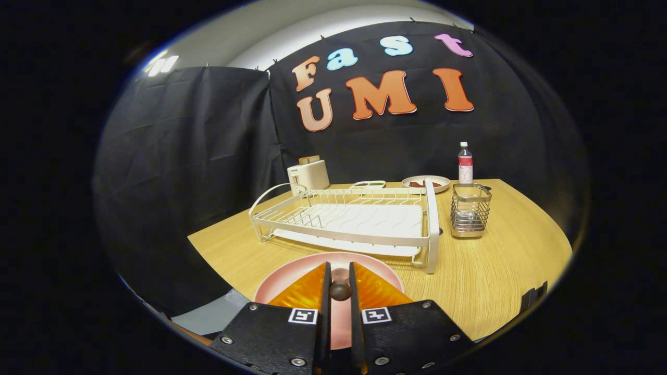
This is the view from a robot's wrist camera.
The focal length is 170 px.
Measured point to point, the surface at (227, 259) and the surface at (261, 278) are 153 mm apart.
Along the depth axis, the surface at (323, 72) lies beyond the surface at (454, 155) by 139 mm.
Judging by eye, the surface at (227, 259) is 334 mm from the camera.
From where the picture was taken, the surface at (292, 114) is about 1039 mm away.
Relative to the camera, the surface at (261, 278) sits at a depth of 261 mm.
